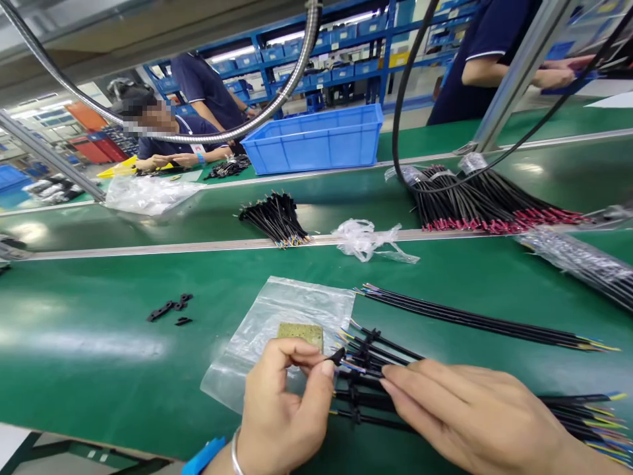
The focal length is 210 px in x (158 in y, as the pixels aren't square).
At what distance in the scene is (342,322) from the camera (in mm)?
330

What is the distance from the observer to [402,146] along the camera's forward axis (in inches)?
57.69

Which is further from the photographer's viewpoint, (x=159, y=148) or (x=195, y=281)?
(x=159, y=148)

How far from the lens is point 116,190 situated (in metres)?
0.69

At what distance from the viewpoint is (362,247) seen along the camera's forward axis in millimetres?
400

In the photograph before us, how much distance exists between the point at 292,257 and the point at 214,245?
22.5 centimetres

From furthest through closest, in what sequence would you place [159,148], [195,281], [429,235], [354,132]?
[159,148] → [354,132] → [429,235] → [195,281]

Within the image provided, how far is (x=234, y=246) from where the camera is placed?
48.8 centimetres

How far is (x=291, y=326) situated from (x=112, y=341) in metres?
0.33

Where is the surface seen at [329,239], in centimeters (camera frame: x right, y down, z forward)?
(2.7, 0.5, 48.5)

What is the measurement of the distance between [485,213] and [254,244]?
48.3 cm

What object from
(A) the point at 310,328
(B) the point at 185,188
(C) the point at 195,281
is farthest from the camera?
(B) the point at 185,188

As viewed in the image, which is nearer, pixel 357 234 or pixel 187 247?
pixel 357 234

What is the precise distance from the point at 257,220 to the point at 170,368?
42.5cm

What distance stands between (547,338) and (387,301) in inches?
7.00

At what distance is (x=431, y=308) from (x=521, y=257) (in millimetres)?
227

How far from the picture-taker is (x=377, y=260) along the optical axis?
0.42 m

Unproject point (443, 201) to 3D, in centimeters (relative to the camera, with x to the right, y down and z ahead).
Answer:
(27.5, -10.6, 51.4)

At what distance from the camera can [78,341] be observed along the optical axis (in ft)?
1.04

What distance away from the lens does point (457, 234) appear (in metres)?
0.46

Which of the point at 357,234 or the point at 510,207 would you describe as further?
the point at 510,207

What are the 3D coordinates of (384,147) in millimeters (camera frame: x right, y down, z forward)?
(418, -762, 1420)

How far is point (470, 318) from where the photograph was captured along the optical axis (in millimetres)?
324
